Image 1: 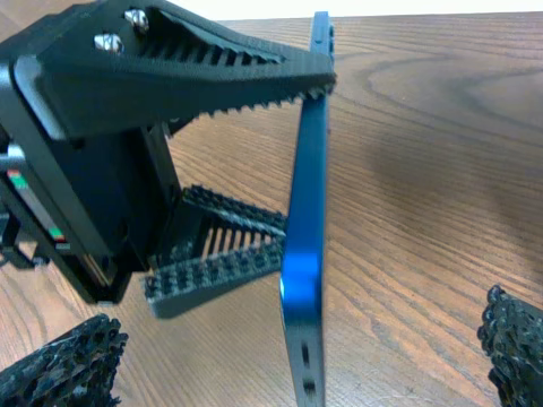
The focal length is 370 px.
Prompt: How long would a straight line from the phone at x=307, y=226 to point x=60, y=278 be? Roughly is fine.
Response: 23 in.

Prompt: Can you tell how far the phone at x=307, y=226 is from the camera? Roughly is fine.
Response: 3 in.

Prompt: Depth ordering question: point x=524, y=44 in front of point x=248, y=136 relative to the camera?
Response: Yes.

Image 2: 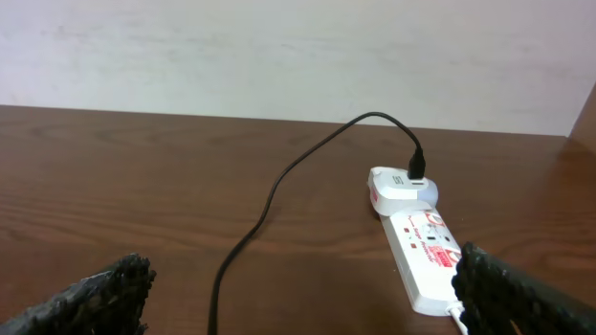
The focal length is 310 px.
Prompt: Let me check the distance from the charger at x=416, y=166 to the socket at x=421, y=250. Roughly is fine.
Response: 4 in.

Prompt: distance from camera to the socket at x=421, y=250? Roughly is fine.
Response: 12 in.

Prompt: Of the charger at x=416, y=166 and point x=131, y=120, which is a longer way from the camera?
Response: Point x=131, y=120.

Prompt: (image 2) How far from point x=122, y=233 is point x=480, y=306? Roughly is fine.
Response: 14 in.

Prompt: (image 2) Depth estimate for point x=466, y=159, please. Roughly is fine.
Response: 20 in.

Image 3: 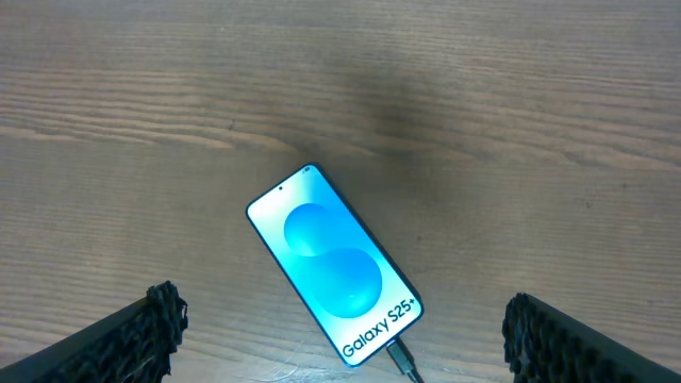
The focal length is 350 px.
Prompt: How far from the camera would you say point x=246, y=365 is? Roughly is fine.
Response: 10 in.

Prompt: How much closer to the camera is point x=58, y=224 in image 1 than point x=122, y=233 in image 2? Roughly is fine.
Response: 9 in.

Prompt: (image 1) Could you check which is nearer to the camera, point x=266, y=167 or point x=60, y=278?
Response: Point x=266, y=167.

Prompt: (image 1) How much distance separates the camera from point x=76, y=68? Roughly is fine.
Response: 3 in.

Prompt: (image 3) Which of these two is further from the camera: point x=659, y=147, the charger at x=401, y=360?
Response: Point x=659, y=147.

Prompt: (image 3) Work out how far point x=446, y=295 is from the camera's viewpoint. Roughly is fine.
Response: 11 in.

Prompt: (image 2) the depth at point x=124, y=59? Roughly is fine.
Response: 22 in.

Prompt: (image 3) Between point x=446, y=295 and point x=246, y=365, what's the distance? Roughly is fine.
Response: 7 in.

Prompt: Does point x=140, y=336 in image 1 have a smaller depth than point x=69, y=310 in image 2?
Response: No.

